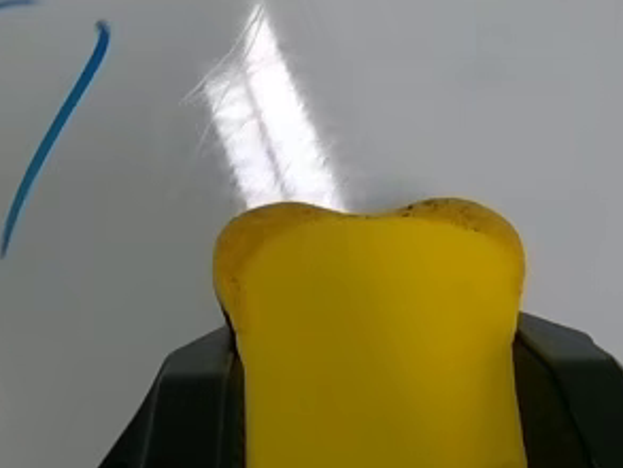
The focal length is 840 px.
Input: Depth estimate for the eraser at (381, 466), please.
Options: 36 mm | 78 mm | 17 mm | 8 mm
Output: 78 mm
Input: Need depth of point (196, 456) from the camera.
Options: 148 mm | 69 mm | 316 mm | 32 mm
Output: 69 mm
Input: How far into the scene is point (594, 120), counting from the camera?
Options: 186 mm | 128 mm
Output: 128 mm
Input: quick check: point (209, 403) or point (181, 209) closer to cam?
Options: point (181, 209) | point (209, 403)
Output: point (209, 403)
Input: what depth is point (517, 111) at
Options: 128 mm | 199 mm
Output: 128 mm
Input: Tell me how far into the scene point (305, 407) sits, measured from the camera.
Options: 81 mm | 168 mm | 345 mm
Output: 81 mm
